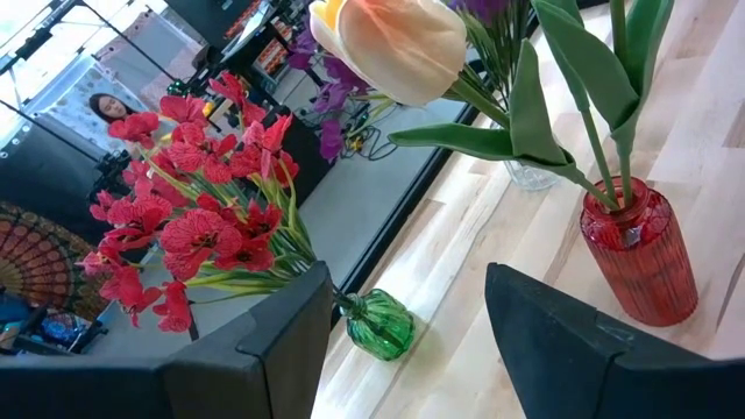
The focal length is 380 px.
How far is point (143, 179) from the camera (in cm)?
17.9
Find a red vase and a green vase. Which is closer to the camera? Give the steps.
Red vase: at (632, 234), depth ≈ 22.6 cm
Green vase: at (378, 318), depth ≈ 41.0 cm
Comparison: 22.6 < 41.0
Answer: red vase
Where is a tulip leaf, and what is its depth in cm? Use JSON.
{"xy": [588, 54], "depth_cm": 14.8}
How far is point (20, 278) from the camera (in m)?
3.88
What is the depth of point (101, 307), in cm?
427.3
